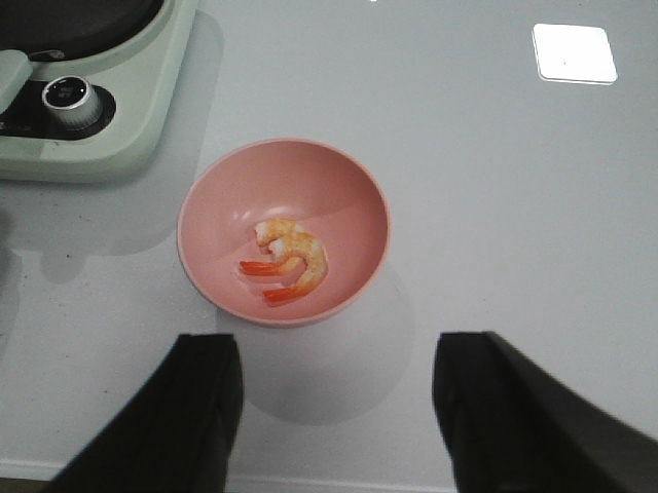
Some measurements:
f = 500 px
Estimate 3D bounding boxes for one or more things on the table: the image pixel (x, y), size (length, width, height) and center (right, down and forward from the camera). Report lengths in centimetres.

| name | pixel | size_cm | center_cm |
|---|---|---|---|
| pink bowl | [316, 184] | [12.9, 12.6, 5.7] | [-2.8, -0.5, 35.0] |

